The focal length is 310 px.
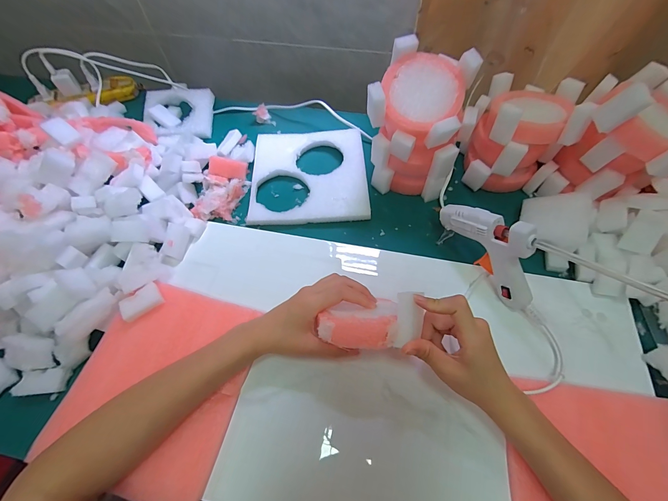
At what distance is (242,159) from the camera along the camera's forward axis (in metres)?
0.491

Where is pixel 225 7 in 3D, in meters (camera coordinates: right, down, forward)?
(-0.212, -0.473, 0.603)

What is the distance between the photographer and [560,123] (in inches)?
14.84

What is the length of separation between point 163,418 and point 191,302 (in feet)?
0.414

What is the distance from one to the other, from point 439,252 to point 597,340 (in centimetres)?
19.6

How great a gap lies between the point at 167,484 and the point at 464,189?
0.507 metres

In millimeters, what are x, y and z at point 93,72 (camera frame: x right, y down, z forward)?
(-437, -323, 562)

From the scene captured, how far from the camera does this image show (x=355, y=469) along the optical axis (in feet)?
0.989

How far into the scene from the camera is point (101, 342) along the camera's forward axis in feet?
1.140

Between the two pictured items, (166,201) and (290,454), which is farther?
(166,201)

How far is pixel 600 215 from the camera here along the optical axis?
1.303 ft

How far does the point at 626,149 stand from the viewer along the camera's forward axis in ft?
1.151

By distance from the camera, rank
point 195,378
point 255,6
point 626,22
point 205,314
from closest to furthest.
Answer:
point 195,378 < point 205,314 < point 626,22 < point 255,6

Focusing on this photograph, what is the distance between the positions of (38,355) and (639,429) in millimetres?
621

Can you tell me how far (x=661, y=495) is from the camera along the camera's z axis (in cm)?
27.1

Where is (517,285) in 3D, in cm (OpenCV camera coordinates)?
(20.7, 3.9, 34.8)

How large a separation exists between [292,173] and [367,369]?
12.15 inches

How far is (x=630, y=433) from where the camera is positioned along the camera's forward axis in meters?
0.296

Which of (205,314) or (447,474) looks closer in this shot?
(447,474)

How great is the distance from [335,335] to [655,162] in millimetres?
380

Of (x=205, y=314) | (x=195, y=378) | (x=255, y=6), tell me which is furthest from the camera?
(x=255, y=6)

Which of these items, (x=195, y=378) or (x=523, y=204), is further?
(x=523, y=204)

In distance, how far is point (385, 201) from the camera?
46.8 cm
